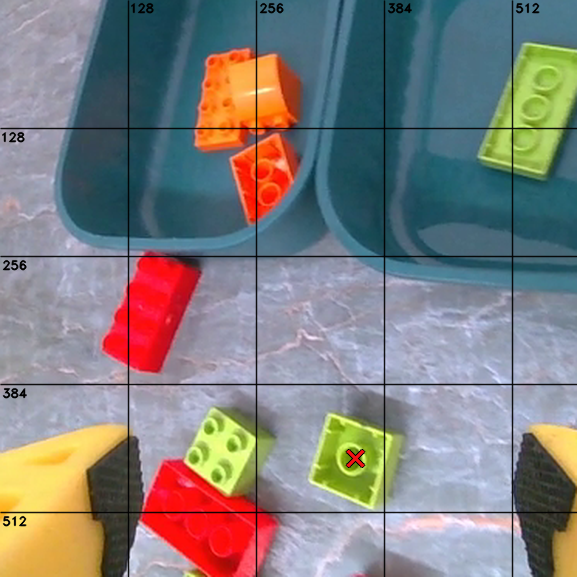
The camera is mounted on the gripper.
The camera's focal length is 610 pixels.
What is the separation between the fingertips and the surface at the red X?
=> It's 7.5 inches.
